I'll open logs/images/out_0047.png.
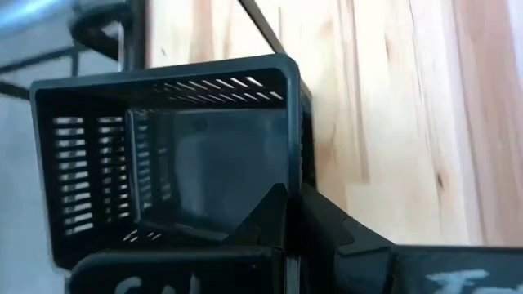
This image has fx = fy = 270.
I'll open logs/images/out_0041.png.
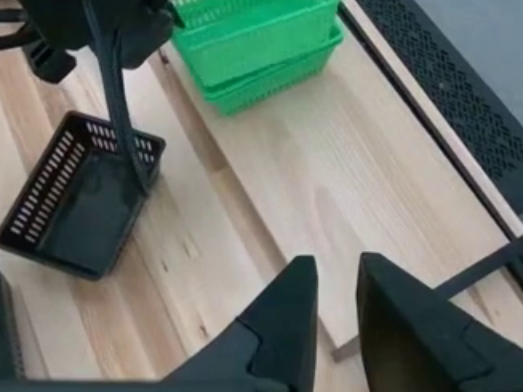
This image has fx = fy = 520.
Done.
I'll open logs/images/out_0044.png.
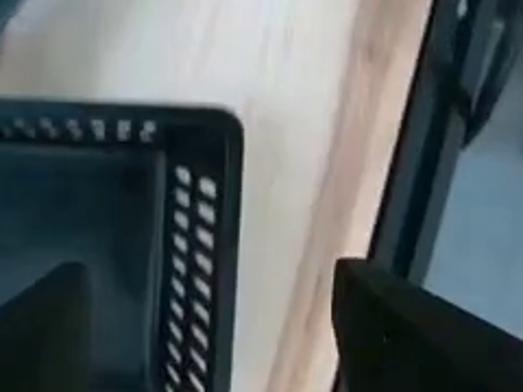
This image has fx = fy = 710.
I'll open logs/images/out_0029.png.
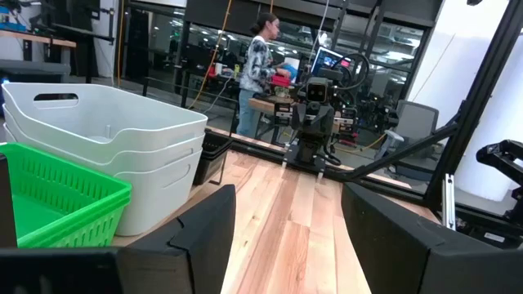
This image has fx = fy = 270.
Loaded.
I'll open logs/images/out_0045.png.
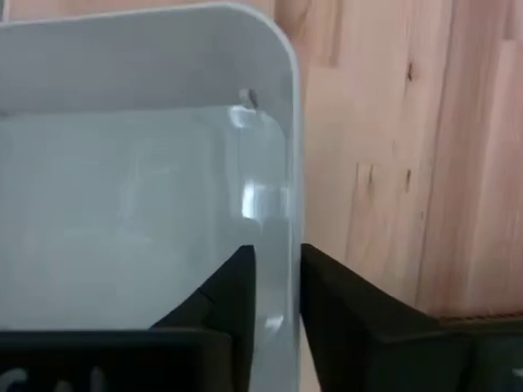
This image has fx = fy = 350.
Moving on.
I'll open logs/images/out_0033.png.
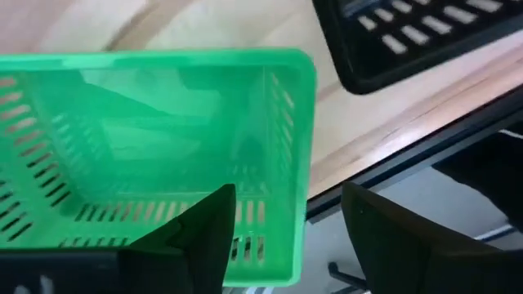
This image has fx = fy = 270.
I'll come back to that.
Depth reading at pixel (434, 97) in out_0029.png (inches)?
about 131.4 inches

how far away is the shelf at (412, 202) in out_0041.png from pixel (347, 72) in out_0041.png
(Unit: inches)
about 6.5 inches

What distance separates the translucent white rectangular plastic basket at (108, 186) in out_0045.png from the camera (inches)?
about 8.7 inches

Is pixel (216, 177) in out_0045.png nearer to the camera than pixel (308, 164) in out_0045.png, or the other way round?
pixel (216, 177) in out_0045.png

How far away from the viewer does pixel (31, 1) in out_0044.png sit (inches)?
about 8.3 inches

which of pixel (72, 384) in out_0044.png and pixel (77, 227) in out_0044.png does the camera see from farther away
pixel (77, 227) in out_0044.png

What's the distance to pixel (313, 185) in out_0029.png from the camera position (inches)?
about 27.1 inches

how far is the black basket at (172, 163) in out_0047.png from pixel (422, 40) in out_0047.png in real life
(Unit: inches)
about 9.0 inches

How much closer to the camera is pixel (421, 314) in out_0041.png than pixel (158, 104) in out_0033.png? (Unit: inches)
2.7 inches

